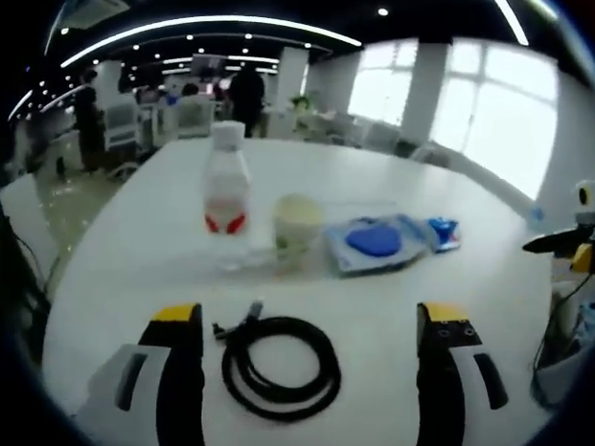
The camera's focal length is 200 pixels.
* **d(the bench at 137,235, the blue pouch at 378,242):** 40.7 cm.
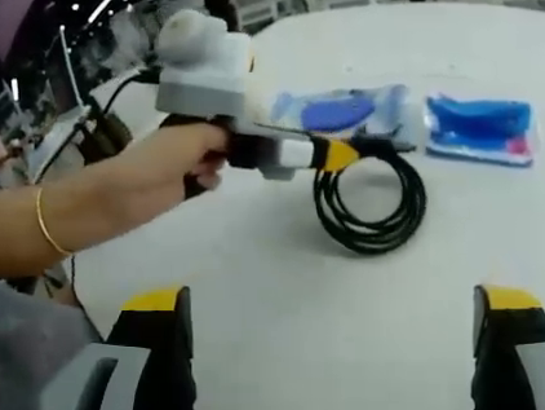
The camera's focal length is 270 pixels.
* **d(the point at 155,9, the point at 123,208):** 597.5 cm.
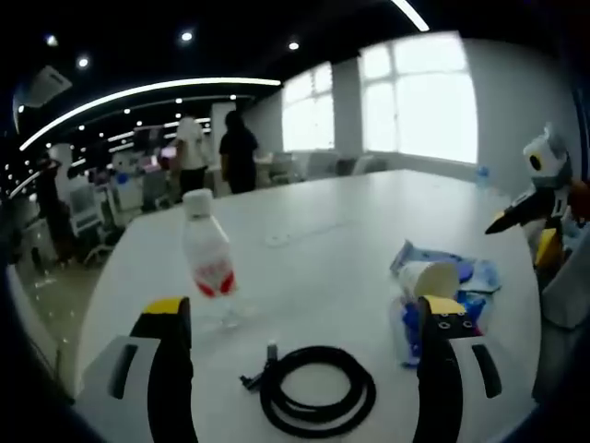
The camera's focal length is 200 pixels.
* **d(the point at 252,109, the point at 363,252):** 643.5 cm.
